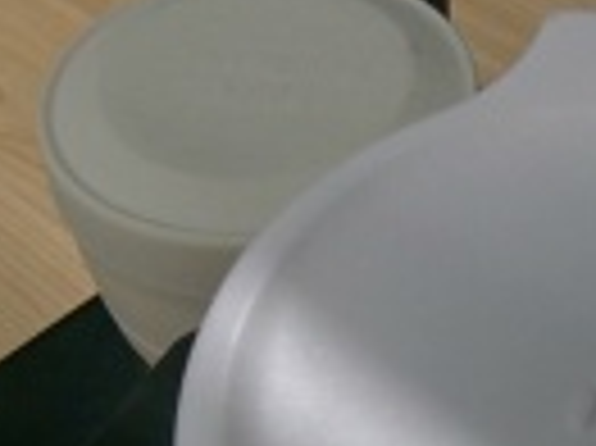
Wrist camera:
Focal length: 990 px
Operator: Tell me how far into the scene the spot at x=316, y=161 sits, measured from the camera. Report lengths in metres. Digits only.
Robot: 0.121
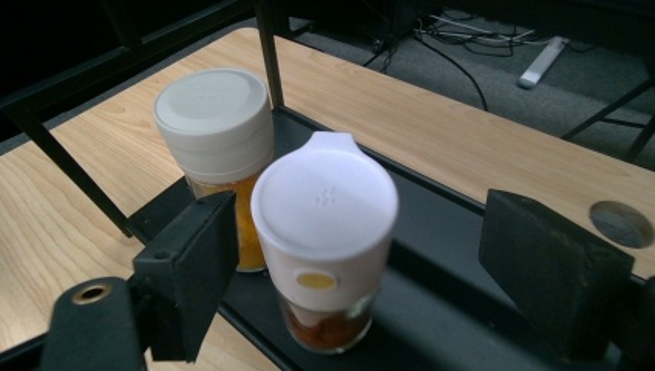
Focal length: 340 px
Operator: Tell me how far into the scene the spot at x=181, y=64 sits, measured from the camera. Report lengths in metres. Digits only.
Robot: 0.474
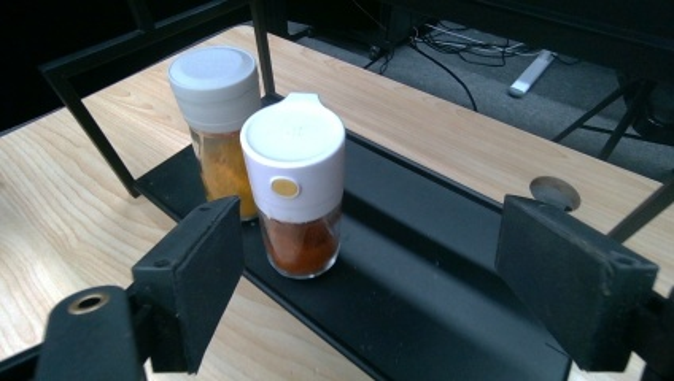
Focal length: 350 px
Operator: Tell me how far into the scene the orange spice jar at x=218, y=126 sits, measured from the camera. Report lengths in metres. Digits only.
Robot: 0.230
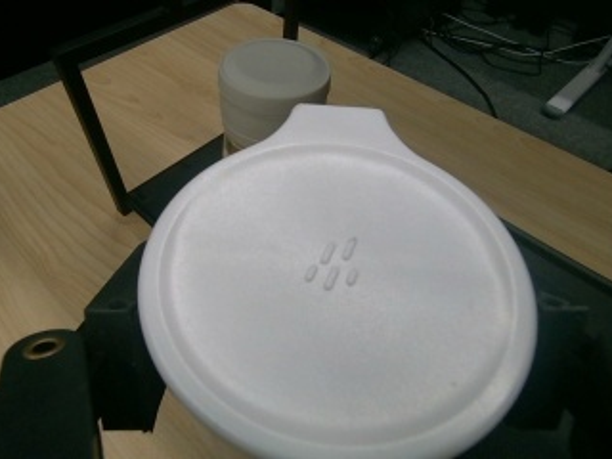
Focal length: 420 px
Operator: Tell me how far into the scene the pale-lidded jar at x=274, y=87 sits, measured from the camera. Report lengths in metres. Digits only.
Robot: 0.194
